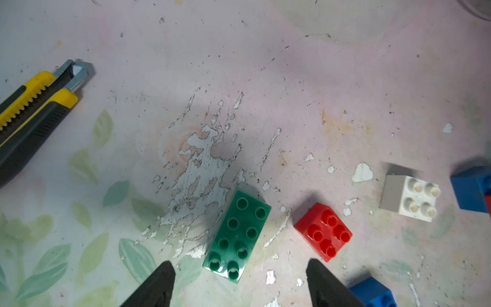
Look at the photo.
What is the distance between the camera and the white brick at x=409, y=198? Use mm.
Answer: About 146 millimeters.
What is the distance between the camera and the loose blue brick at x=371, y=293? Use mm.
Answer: About 148 millimeters.
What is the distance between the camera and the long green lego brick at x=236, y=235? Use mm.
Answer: About 135 millimeters.
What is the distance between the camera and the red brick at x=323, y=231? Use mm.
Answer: About 141 millimeters.
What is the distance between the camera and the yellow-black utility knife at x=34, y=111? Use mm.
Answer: About 137 millimeters.
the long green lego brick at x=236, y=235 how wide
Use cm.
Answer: About 3.1 centimeters.
